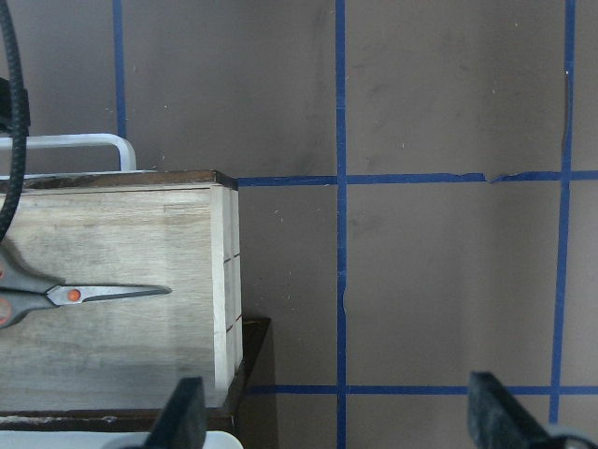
**Lateral offset direction of the scissors relative to the TCP: left or right?**
left

**Depth reading at the scissors? No need to be exact.**
37 cm

